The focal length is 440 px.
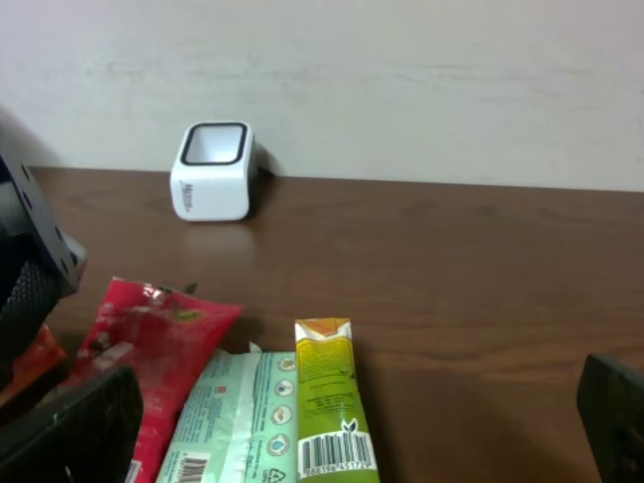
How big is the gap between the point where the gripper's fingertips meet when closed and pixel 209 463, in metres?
0.181

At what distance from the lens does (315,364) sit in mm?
247

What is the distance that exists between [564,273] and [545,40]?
27.6 cm

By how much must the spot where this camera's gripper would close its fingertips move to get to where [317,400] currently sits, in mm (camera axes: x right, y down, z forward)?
(-8, 48, 131)

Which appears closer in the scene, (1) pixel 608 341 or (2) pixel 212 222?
(1) pixel 608 341

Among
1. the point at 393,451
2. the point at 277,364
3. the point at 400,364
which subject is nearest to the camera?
the point at 393,451

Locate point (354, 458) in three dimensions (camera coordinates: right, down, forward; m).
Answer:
(0.015, 0.099, 0.198)

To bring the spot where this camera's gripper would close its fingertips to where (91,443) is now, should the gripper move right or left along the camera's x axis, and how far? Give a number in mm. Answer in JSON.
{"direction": "left", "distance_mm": 48}

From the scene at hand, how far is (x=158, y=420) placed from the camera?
26.2 cm

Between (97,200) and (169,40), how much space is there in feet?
0.749

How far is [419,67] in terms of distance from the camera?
1.726ft

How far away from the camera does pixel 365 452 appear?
202 millimetres

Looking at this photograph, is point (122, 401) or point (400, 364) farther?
point (400, 364)

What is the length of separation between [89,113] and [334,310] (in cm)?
50.0

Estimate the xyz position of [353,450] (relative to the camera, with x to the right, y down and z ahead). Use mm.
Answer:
(15, 97, 201)

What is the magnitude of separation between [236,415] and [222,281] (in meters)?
0.178

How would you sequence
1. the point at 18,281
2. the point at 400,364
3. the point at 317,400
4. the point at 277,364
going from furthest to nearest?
the point at 400,364 → the point at 277,364 → the point at 317,400 → the point at 18,281

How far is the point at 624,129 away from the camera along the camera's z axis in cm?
51.5

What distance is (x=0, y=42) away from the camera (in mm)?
613

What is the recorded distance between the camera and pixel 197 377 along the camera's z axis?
287 millimetres

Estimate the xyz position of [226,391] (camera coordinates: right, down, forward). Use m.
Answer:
(-0.060, 0.095, 0.280)

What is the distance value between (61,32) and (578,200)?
2.329 ft

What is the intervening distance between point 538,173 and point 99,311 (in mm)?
530

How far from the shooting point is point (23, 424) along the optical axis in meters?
0.071

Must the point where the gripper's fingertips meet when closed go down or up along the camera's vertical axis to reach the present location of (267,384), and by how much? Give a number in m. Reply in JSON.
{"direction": "down", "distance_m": 0.056}

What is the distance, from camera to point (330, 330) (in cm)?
27.2

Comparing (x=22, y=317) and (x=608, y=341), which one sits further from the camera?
(x=608, y=341)
